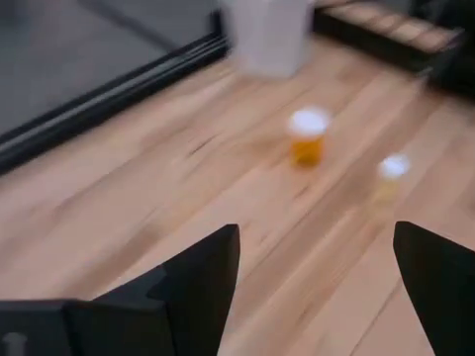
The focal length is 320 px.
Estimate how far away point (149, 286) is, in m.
0.064
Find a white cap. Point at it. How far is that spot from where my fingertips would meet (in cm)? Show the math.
Where the fingertips would meet: at (315, 237), depth ~ 11.0 cm
White cap: at (394, 167), depth ~ 34.2 cm
Ahead = object depth - fingertip depth = 34.2 - 11.0 = 23.2 cm
Right of the fingertips ~ 10.6 cm
Down from the fingertips ~ -3.4 cm
Distance = sqrt(ahead**2 + right**2 + down**2) = sqrt(23.2**2 + 10.6**2 + (-3.4)**2) = 25.7 cm
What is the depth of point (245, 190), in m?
0.401
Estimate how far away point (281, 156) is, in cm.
43.6
